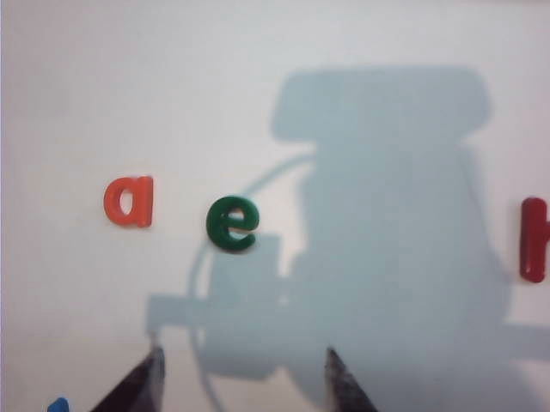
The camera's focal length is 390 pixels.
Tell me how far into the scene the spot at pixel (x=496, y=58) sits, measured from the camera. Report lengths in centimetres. Maybe 14.8 centimetres.
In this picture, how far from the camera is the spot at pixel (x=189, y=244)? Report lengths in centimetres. Its depth is about 17.5 centimetres.
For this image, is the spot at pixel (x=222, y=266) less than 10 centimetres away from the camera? no
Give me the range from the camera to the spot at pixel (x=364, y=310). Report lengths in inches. It's roughly 6.4 inches from the lens.
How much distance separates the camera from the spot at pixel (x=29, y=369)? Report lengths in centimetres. Approximately 19.3 centimetres.
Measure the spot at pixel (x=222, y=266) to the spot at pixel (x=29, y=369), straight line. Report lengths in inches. ~4.5 inches
